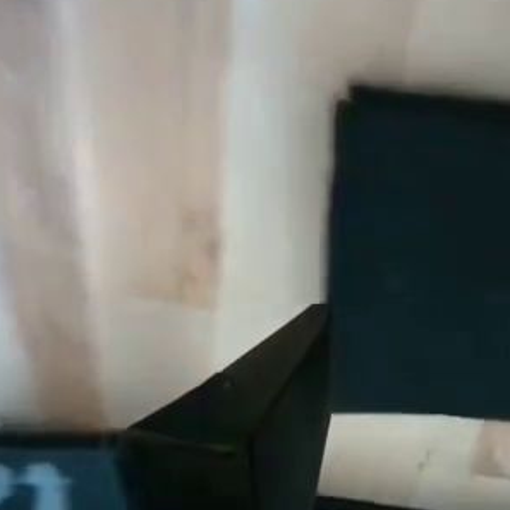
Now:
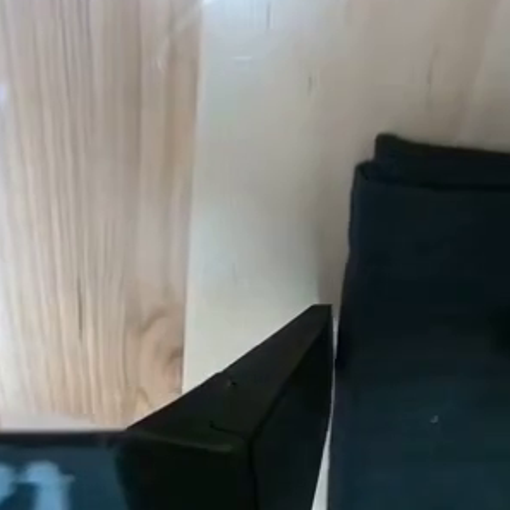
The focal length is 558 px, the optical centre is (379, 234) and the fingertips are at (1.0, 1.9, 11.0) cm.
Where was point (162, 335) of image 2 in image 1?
[204, 234]
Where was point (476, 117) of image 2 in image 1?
[413, 72]
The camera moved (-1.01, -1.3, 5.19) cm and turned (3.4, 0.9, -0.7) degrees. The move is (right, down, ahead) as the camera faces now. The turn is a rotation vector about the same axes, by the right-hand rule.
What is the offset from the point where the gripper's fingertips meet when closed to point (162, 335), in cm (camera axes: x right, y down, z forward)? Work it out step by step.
In image 1: (204, 234)
Lens distortion: small
Without the rotation = (204, 234) rotated by (-3.4, -0.9, 0.7) degrees = (194, 265)
Shift in y = 265 - 335 = -70 px
Pixels from centre = 265 - 234 = 31 px
Depth = (focal length × move down - pixels from centre × move ahead) / shift = (558 × (-1.3) - 31 × 5.19) / (-70) = (-725.4 - 160.89) / (-70) = -886.29 / (-70) = 12.7 cm
Right of the camera = (x - centre x) × depth / focal length = (162 - 379) × 12.7 / 558 = -4.9 cm
Down from the camera = (y - centre y) × depth / focal length = (335 - 234) × 12.7 / 558 = 2.3 cm
From the fingertips = (right, down, depth) - fingertips = (-4.9, 2.3, 12.7) - (1.0, 1.9, 11.0) = (-5.9, 0.4, 1.7) cm
Between the fingers? no
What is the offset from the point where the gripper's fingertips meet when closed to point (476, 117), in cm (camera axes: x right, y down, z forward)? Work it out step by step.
In image 1: (413, 72)
Lens distortion: small
Without the rotation = (413, 72) rotated by (-3.4, -0.9, 0.7) degrees = (406, 108)
Shift in x = 406 - 476 = -70 px
Pixels from centre = 406 - 379 = 27 px
Depth = (focal length × move right - pixels from centre × move ahead) / shift = (558 × (-1.01) - 27 × 5.19) / (-70) = (-563.58 - 140.13) / (-70) = -703.71 / (-70) = 10.1 cm
Right of the camera = (x - centre x) × depth / focal length = (476 - 379) × 10.1 / 558 = 1.8 cm
Down from the camera = (y - centre y) × depth / focal length = (117 - 234) × 10.1 / 558 = -2.1 cm
From the fingertips = (right, down, depth) - fingertips = (1.8, -2.1, 10.1) - (1.0, 1.9, 11.0) = (0.8, -4.0, -0.9) cm
Between the fingers? no
